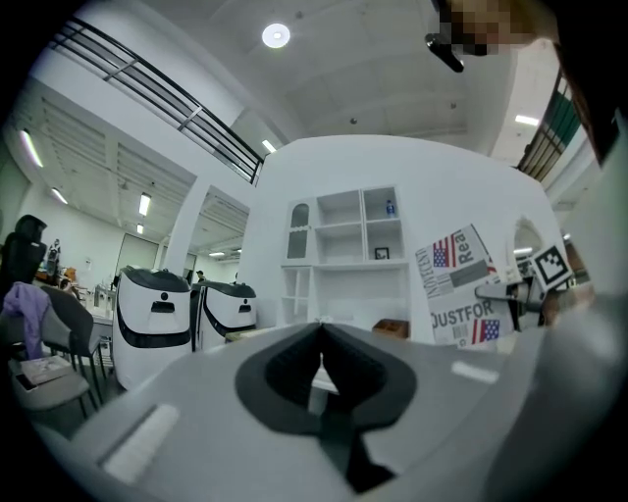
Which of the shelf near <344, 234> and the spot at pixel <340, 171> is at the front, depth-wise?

shelf near <344, 234>

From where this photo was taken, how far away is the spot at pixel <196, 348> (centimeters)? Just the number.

108.3

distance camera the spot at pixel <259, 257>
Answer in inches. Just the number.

77.3

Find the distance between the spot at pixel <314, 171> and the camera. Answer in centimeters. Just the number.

195.7

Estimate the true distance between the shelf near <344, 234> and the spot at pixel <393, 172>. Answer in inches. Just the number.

37.4

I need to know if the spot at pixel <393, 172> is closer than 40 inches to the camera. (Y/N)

N.

